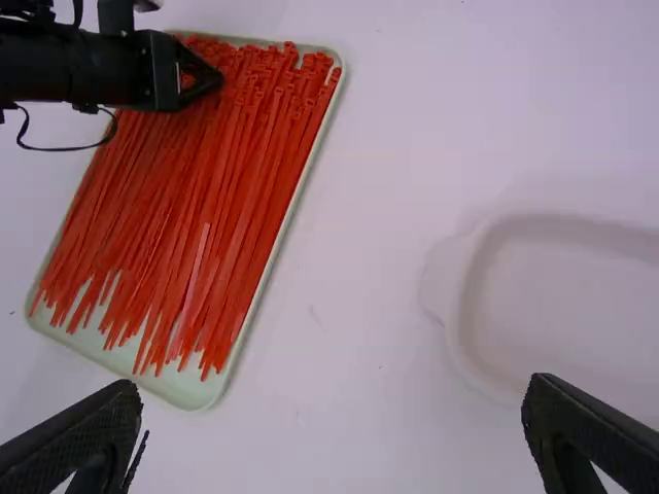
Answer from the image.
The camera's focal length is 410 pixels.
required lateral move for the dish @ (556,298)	Right.
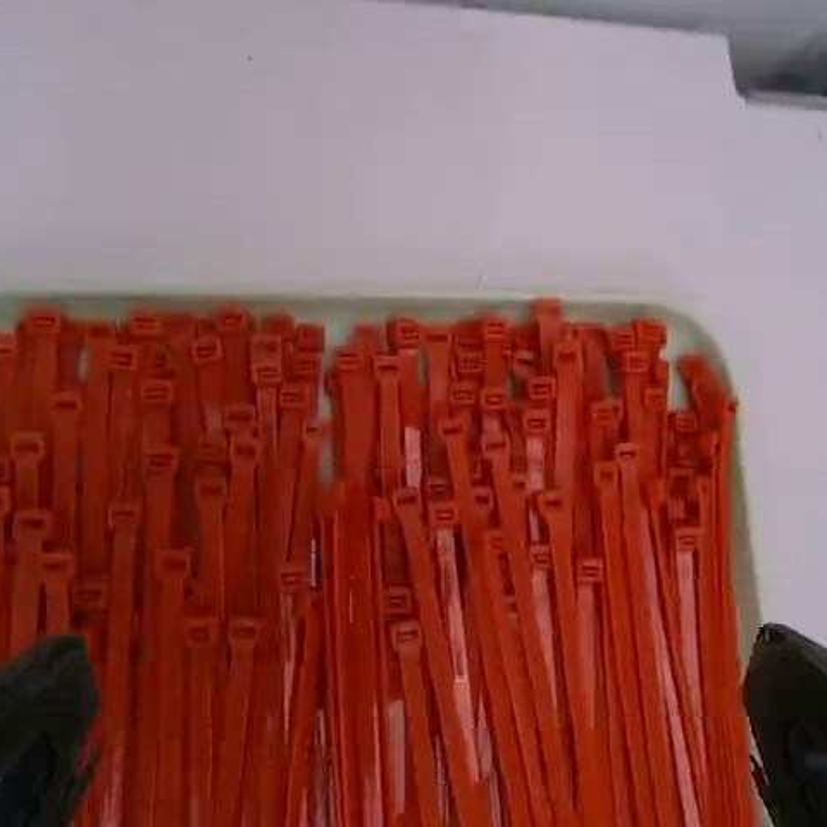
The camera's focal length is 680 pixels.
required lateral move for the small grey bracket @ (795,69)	Right.
